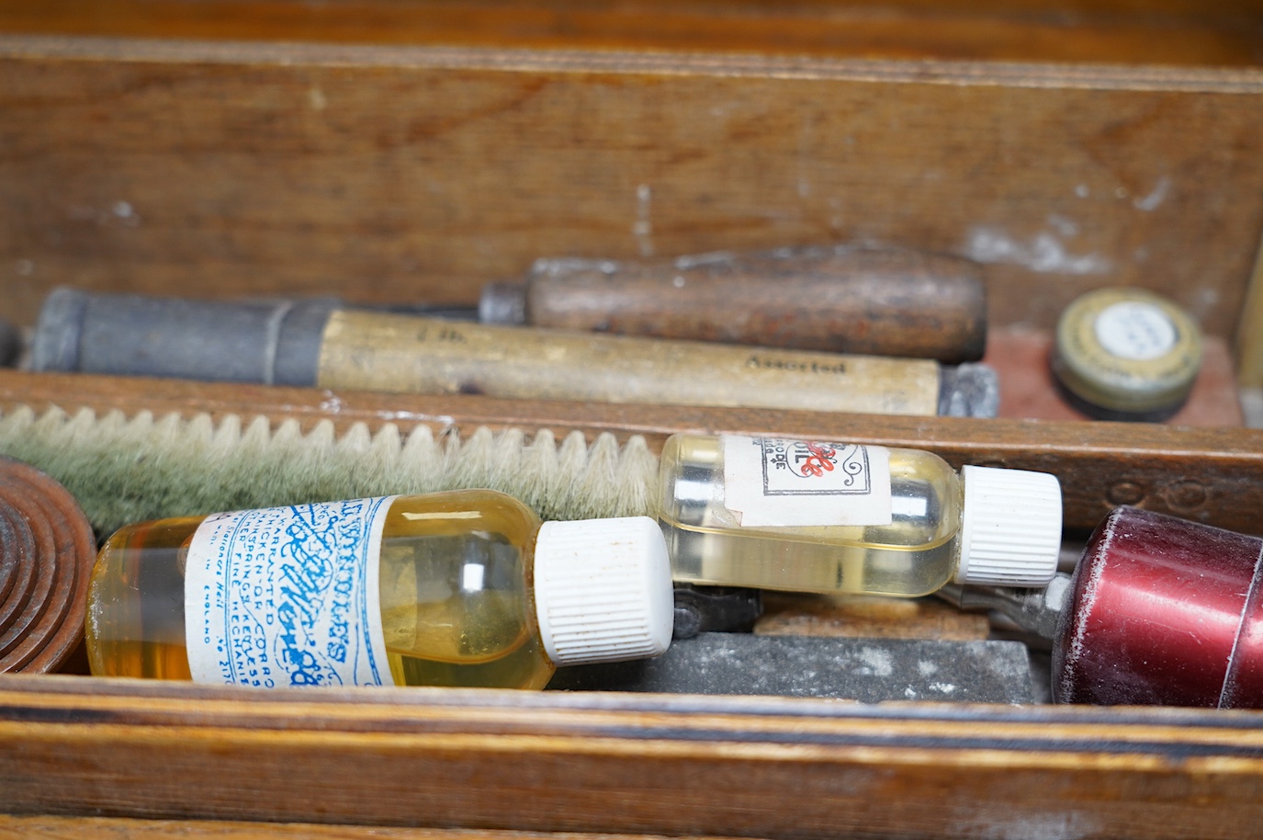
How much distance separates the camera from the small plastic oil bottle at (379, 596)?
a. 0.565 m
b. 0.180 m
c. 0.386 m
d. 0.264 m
d.
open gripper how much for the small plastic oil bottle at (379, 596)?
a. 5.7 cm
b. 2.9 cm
b.
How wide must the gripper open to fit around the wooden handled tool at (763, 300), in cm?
1.9 cm.
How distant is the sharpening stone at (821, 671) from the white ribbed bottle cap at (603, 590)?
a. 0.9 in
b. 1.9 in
b.
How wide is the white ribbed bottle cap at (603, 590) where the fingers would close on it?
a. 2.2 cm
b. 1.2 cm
a.
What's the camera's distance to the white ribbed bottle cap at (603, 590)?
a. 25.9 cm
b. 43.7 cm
a.
